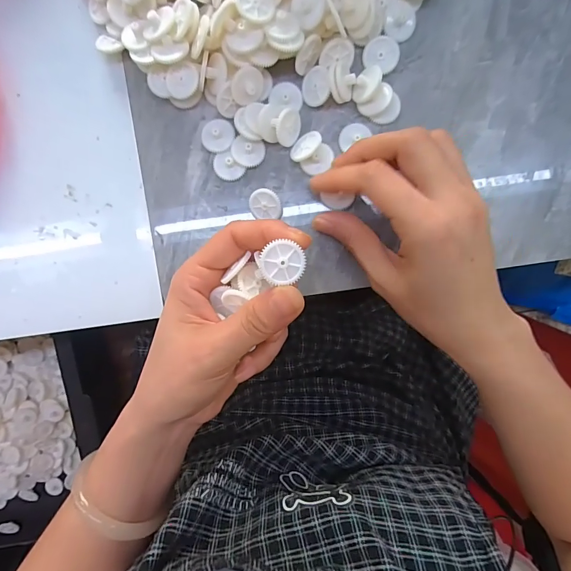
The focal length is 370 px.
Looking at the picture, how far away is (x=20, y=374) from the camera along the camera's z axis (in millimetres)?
439

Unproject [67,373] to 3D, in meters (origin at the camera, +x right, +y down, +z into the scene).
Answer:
(-0.207, 0.084, 0.352)

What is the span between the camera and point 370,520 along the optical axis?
0.650 ft

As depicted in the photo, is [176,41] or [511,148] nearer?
[176,41]

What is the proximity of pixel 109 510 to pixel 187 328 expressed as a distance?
0.436ft

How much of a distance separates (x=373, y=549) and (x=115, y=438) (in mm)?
153

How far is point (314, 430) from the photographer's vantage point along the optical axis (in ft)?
0.976

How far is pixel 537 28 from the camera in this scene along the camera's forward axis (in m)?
0.234

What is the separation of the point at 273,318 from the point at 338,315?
218mm

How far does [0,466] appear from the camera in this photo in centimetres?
44.2

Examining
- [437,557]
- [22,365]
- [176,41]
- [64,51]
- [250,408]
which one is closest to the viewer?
[437,557]

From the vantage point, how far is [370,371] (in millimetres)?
379

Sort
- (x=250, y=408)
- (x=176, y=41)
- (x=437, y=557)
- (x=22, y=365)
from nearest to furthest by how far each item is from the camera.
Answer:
(x=437, y=557), (x=176, y=41), (x=250, y=408), (x=22, y=365)

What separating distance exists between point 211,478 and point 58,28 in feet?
0.982

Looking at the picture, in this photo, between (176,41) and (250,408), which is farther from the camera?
(250,408)

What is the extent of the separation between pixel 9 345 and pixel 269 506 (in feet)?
1.286

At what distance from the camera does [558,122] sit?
23.8cm

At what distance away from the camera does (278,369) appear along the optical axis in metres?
0.351

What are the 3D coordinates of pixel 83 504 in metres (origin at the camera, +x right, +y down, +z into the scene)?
(-0.125, 0.136, 0.230)

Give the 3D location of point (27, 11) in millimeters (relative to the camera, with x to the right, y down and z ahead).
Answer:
(-165, -174, 236)

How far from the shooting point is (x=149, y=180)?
24.9cm

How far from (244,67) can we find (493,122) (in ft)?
0.531

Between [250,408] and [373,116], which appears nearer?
[373,116]
